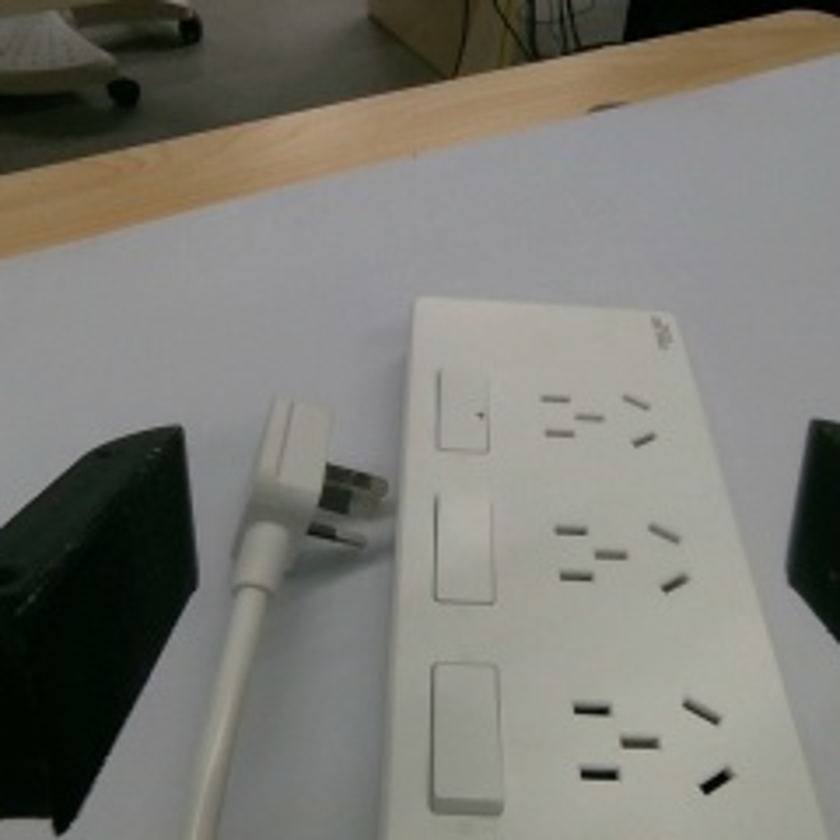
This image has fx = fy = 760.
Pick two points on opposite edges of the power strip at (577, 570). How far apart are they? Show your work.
Actual size ≈ 8.4 cm
Endpoints: (397, 570), (747, 570)
Size in the image = 747 − 397 = 350 px
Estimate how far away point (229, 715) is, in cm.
15.0
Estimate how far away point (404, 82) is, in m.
1.723
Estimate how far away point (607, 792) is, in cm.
14.6
